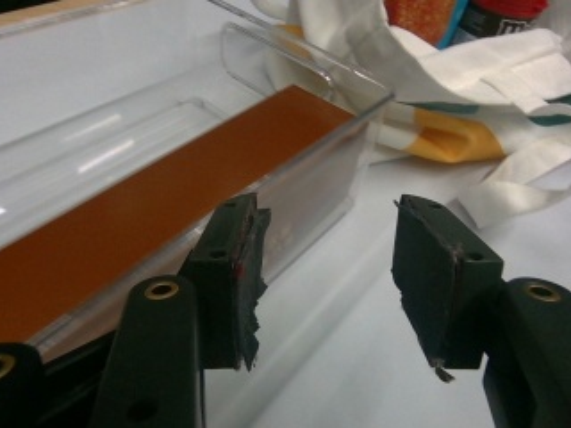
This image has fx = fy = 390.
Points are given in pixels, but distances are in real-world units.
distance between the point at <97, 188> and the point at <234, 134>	10.4 centimeters
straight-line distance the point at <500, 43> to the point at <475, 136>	6.6 centimeters
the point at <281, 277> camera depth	19.7 centimeters
